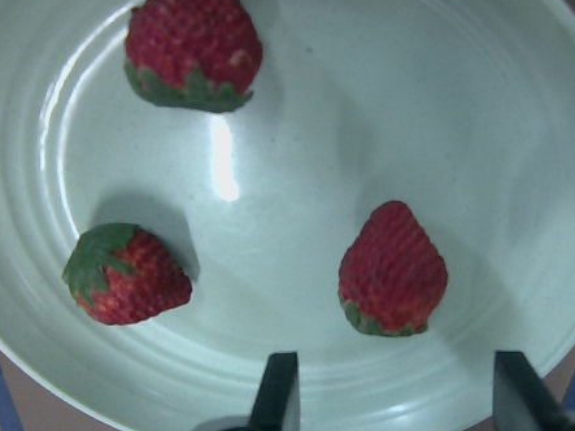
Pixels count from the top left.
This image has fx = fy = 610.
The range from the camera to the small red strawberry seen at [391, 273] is 178 millimeters.
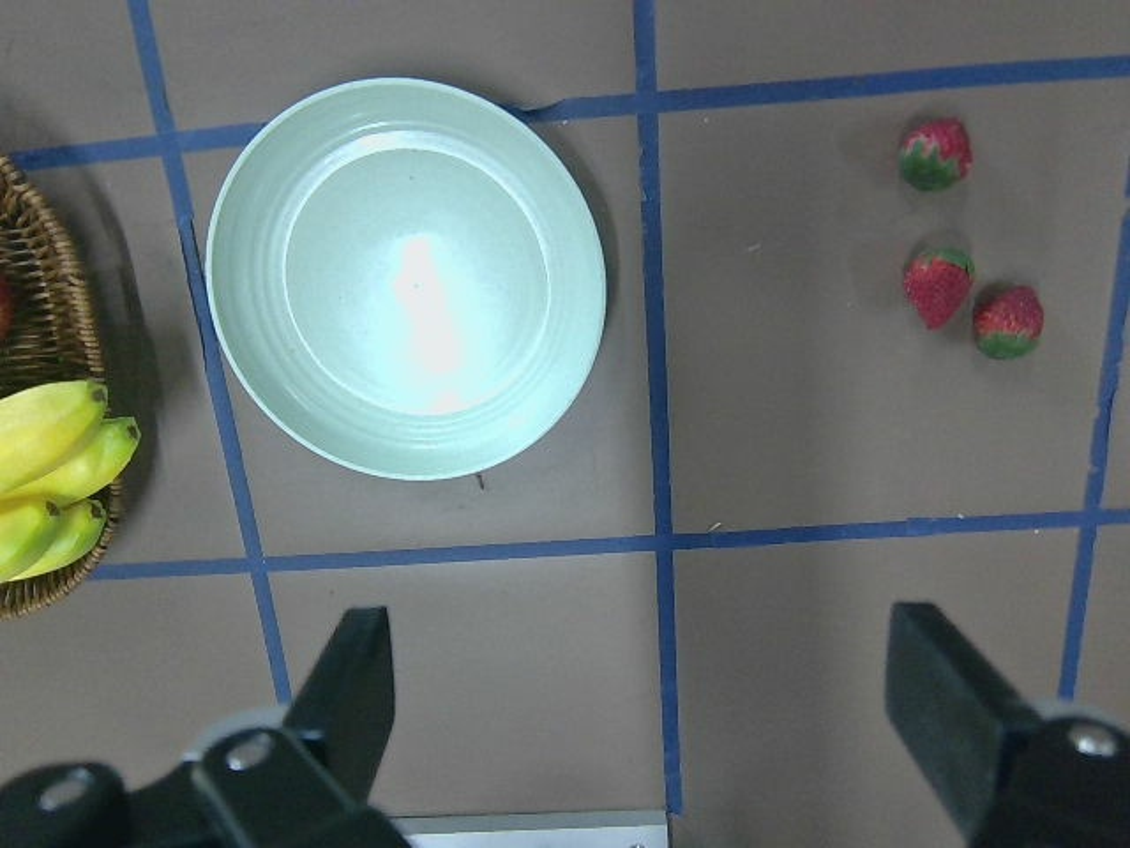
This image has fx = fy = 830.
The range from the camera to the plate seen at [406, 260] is 419 millimeters.
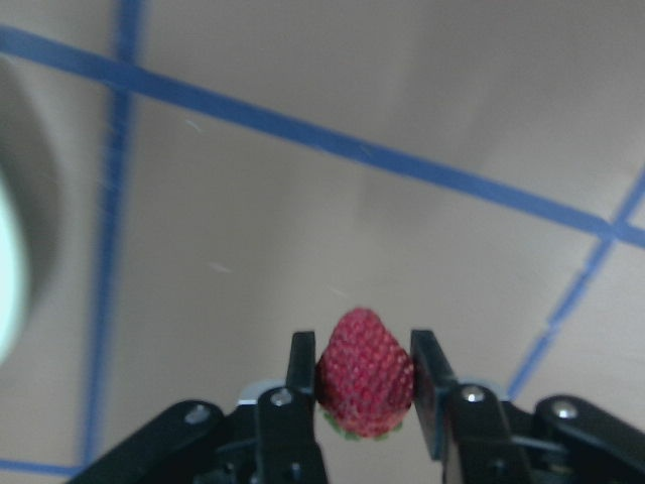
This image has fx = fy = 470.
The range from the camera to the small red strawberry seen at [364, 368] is 137 millimeters.
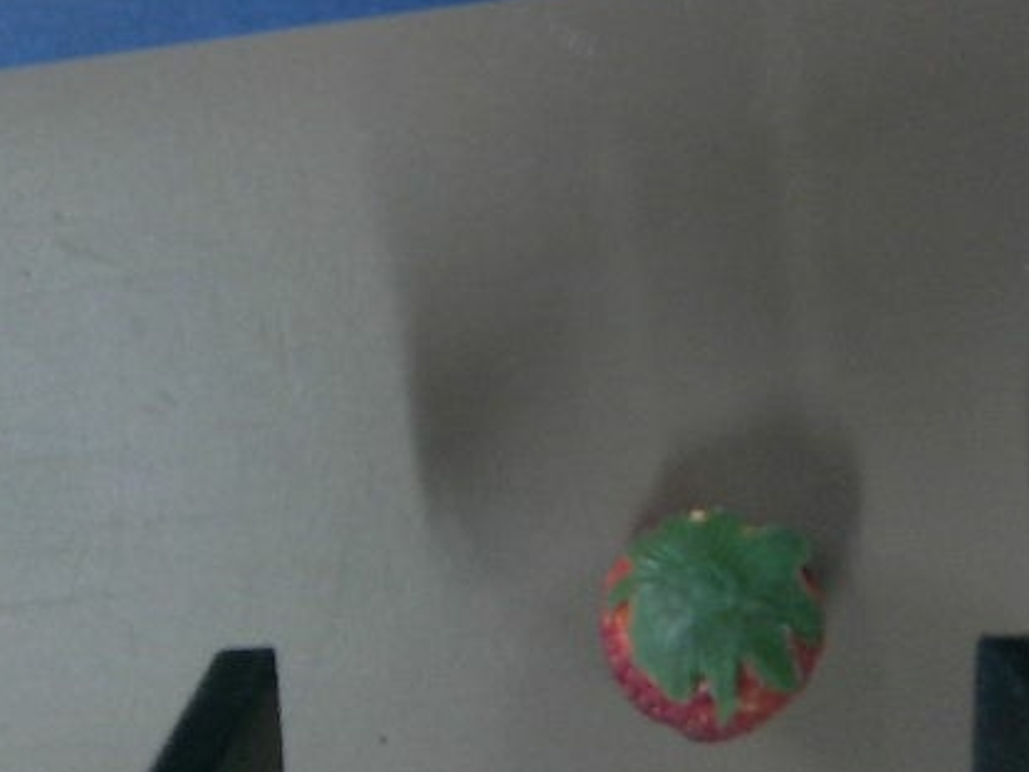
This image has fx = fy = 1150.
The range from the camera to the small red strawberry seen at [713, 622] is 156 millimeters.
